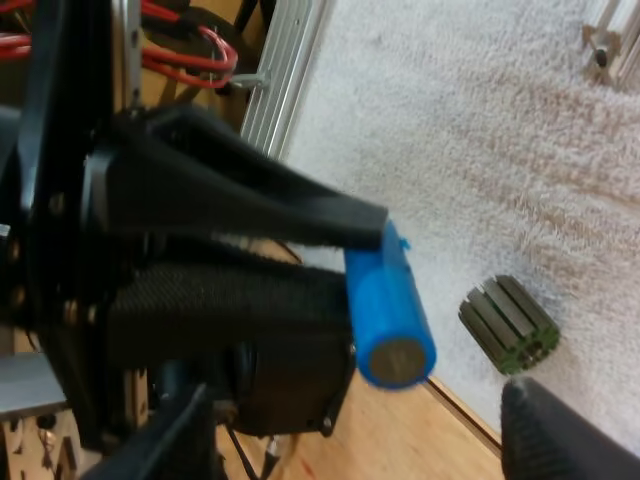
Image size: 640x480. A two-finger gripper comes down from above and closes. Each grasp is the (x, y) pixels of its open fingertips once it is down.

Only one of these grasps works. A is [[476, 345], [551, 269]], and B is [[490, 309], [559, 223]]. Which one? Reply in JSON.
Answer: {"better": "A", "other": "finger_hits_object"}

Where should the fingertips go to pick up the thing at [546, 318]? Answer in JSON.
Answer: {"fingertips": [[476, 358], [559, 264]]}

